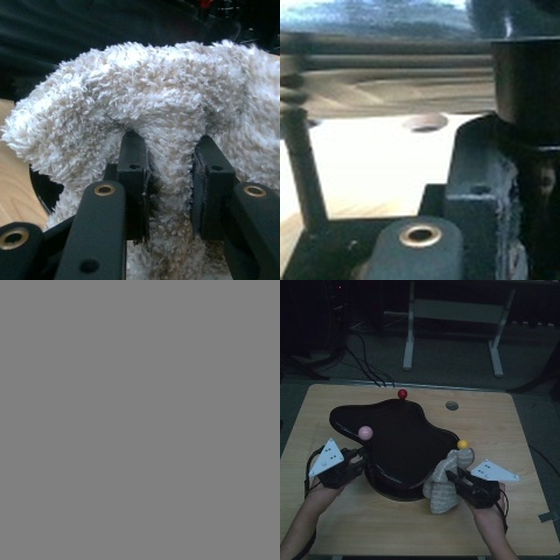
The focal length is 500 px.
range the black post at [545, 221] to the surface at [412, 189] ... 13.0 inches
range the surface at [558, 196] to the surface at [508, 74] ... 1.0 inches
range the surface at [540, 138] to the surface at [281, 226] ... 13.3 inches
range the surface at [540, 202] to the surface at [391, 200] ... 12.7 inches
d_depth(the surface at [412, 189], the black post at [545, 221]) ... 12.9 inches
